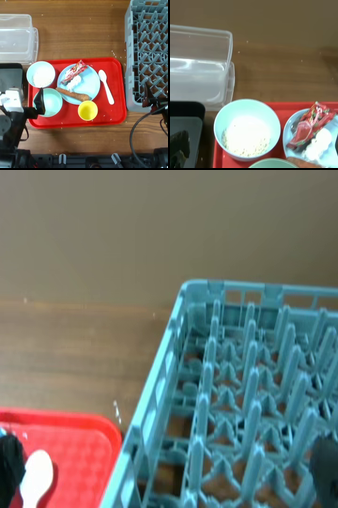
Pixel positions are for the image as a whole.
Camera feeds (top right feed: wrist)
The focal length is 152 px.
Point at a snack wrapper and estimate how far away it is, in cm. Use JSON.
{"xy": [312, 122], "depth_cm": 32.0}
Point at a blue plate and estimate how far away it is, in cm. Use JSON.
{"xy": [289, 125], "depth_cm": 32.6}
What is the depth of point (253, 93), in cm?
40.1
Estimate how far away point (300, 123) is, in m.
0.324
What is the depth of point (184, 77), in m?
0.277
